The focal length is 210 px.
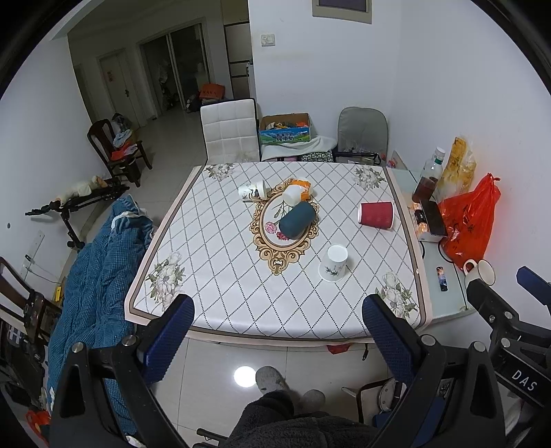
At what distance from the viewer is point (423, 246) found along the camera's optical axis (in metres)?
0.588

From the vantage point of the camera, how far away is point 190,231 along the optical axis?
67.7cm

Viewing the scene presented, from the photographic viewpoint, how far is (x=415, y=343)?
2.58 inches

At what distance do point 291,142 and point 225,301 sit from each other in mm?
1173

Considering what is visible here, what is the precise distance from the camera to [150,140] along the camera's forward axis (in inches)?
118.96

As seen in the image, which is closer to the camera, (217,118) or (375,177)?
(375,177)

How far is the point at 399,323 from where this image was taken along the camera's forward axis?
3.14 inches

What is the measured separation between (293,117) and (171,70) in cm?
424.5

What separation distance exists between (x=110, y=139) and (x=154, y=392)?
110.78 inches

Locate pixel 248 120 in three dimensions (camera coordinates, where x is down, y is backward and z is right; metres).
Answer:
(-0.801, -1.326, -0.200)

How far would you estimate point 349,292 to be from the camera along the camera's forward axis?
1.696 ft

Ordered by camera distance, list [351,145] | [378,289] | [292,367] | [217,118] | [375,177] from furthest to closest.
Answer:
[351,145] → [217,118] → [292,367] → [375,177] → [378,289]

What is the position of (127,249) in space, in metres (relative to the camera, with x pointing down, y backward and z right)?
(0.085, -0.918, -0.800)

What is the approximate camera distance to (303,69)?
1.110 m

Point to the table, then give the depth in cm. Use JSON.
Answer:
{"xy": [220, 241], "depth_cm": 64.3}

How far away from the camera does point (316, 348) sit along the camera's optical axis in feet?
3.447

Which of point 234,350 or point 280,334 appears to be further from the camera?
point 234,350

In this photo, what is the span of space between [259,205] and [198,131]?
9.614ft
